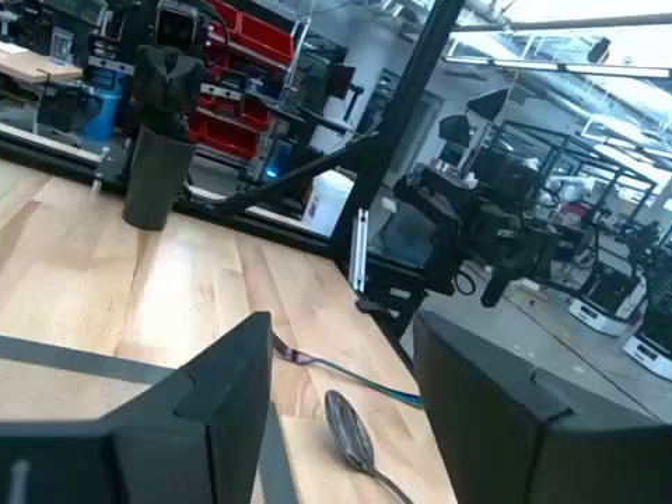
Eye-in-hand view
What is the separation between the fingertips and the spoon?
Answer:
29.1 centimeters
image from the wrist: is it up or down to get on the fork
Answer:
down
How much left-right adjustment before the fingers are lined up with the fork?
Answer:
2.6 centimeters left
